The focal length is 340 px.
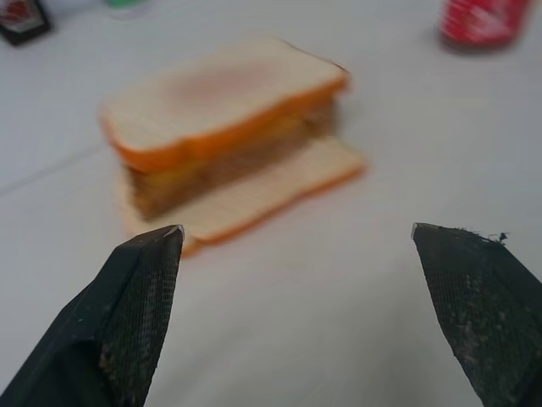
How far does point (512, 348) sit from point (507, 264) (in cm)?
1.6

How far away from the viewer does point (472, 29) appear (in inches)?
9.24

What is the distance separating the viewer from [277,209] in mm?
184

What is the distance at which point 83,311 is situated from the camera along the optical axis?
5.9 cm

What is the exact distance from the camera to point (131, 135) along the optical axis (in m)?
0.186

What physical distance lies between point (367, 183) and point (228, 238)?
0.267 ft

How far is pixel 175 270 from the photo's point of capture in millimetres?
96

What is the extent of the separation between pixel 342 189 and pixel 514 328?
128mm

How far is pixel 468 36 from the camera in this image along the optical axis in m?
0.238

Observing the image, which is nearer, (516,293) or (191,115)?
(516,293)

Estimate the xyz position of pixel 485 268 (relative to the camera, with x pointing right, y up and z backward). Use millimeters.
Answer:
(44, -12, -68)

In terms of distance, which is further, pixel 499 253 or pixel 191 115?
pixel 191 115

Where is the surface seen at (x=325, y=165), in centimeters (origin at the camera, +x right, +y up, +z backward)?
(3.1, 2.3, -18.5)

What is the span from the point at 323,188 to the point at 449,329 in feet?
0.371

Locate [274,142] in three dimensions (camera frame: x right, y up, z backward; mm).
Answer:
(3, 37, -194)

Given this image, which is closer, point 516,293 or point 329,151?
point 516,293

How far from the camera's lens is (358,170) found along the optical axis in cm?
19.2

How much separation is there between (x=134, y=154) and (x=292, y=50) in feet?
0.403

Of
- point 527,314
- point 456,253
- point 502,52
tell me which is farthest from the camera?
point 502,52

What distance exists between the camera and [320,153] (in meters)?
0.190

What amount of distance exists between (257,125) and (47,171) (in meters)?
0.157

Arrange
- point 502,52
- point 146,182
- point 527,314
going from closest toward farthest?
point 527,314 < point 146,182 < point 502,52

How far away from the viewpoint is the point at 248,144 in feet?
0.612
